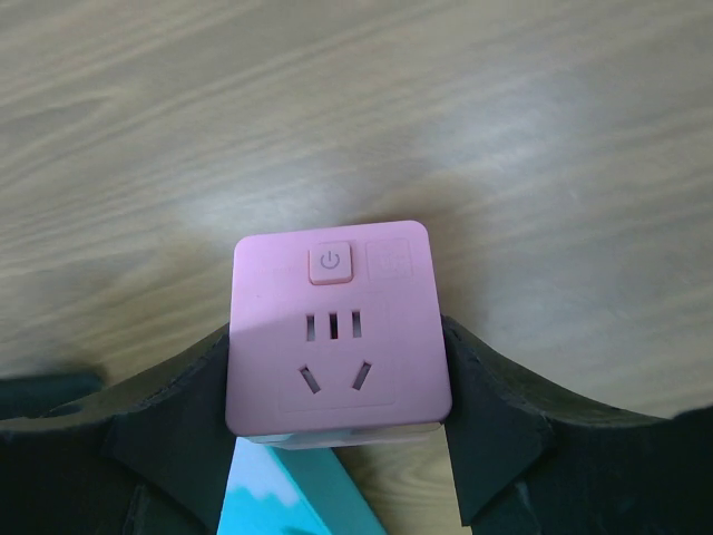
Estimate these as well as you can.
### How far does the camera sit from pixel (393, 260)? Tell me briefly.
The range from the camera to pixel (393, 260) is 5.0 in.

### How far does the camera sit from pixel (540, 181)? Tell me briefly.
The range from the camera to pixel (540, 181) is 7.1 in.

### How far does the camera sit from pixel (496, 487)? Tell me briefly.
The range from the camera to pixel (496, 487) is 3.2 in.

